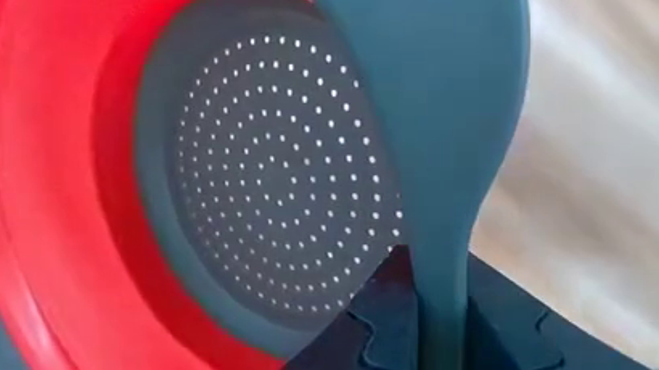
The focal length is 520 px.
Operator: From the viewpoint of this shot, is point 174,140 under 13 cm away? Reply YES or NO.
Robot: NO
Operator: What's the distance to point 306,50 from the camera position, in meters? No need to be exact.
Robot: 0.13
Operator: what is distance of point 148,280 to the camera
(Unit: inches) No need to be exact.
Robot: 7
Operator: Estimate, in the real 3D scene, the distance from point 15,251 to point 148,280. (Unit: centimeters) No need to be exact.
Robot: 4
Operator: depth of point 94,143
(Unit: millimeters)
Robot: 171
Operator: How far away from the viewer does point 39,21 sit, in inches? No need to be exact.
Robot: 6
